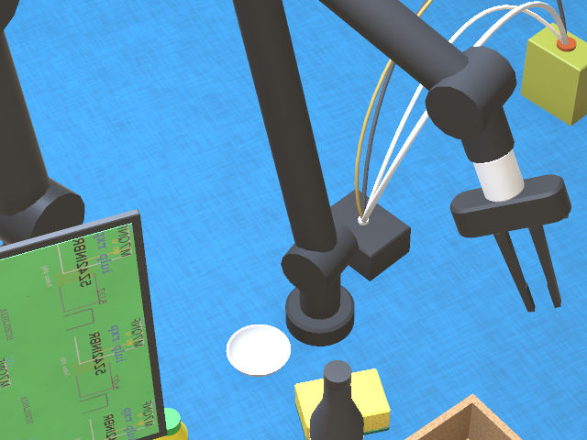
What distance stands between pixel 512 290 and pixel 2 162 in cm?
67.9

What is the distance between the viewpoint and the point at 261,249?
6.794ft

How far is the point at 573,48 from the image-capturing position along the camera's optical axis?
2.171 metres

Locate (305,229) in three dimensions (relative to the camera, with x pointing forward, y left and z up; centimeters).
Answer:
(183.2, -1.5, -1.1)

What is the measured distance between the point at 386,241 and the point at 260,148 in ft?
0.946

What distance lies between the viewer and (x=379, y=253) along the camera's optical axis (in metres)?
2.003

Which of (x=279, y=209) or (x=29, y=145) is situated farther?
(x=279, y=209)

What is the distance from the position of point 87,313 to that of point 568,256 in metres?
0.785

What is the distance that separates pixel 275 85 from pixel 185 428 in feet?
1.357

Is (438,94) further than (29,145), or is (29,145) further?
(29,145)

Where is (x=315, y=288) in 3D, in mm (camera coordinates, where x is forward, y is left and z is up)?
(1877, -26, -83)

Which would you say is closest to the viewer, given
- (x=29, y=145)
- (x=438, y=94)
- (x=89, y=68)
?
(x=438, y=94)

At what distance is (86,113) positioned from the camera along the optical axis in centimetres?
225.8

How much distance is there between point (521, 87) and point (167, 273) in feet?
2.031

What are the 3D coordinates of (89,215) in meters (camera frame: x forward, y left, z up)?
(2.117, 0.280, 0.006)

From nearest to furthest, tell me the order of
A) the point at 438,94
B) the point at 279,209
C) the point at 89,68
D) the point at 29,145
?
the point at 438,94 → the point at 29,145 → the point at 279,209 → the point at 89,68

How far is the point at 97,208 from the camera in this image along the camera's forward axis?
2.126 metres

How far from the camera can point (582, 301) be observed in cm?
200.3

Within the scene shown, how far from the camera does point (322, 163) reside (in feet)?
7.155

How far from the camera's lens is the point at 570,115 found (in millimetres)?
2212

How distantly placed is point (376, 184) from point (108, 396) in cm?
52.4

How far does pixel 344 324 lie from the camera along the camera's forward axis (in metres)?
1.941
